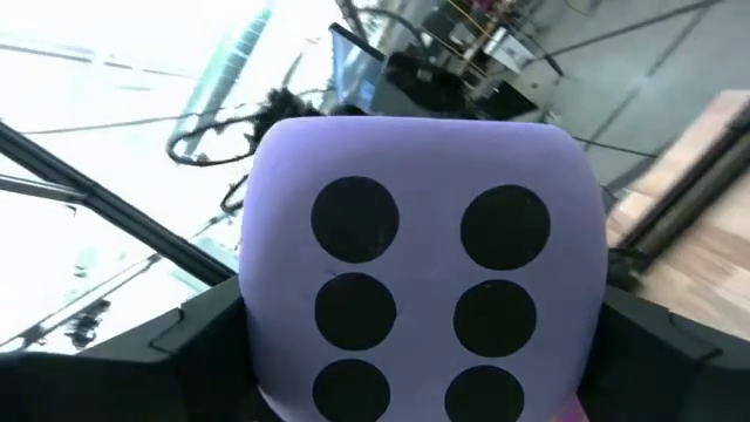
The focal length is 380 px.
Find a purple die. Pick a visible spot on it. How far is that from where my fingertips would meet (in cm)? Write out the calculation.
Where the fingertips would meet: at (413, 278), depth ≈ 10.9 cm
Purple die: at (423, 265), depth ≈ 7.6 cm
Ahead = object depth - fingertip depth = 7.6 - 10.9 = -3.3 cm
Right of the fingertips ≈ -0.1 cm
Down from the fingertips ≈ -0.8 cm
Total distance = √(ahead² + right² + down²) = √((-3.3)² + (-0.1)² + (-0.8)²) = 3.4 cm
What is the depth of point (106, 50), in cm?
255.6
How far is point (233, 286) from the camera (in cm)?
8.7
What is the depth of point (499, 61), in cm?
514.1
